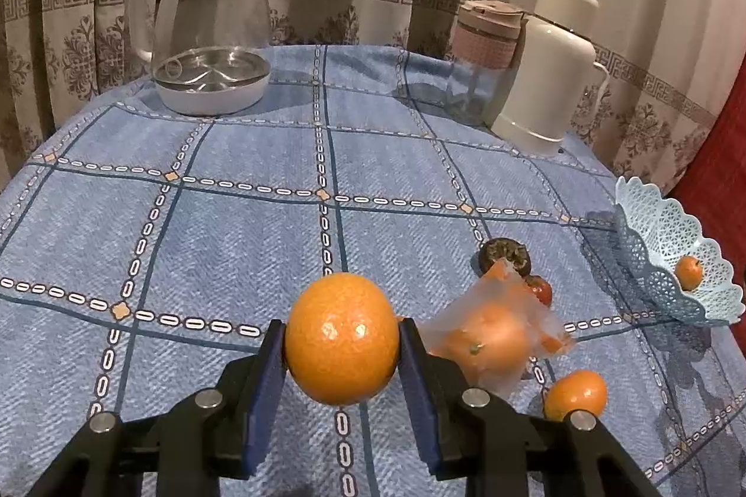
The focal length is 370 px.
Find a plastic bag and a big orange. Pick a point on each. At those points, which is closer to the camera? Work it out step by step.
Plastic bag: pixel (498, 324), depth ≈ 16.7 cm
Big orange: pixel (340, 346), depth ≈ 9.9 cm
Compare the depths: 9.9 < 16.7
Closer to the camera: big orange
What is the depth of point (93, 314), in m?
0.174
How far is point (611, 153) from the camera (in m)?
0.724
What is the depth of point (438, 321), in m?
0.183
